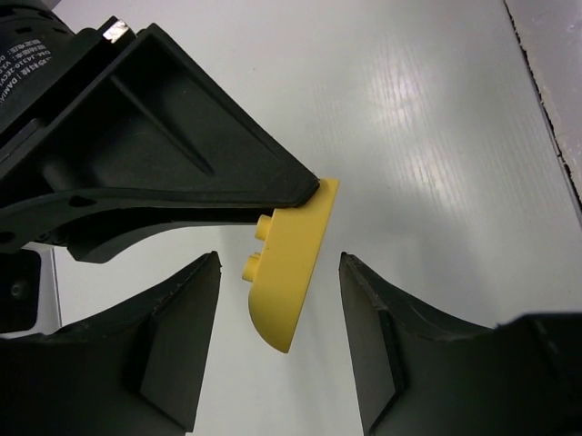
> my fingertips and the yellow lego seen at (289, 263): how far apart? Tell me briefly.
The distance from the fingertips to the yellow lego seen at (289, 263) is 2.7 centimetres.
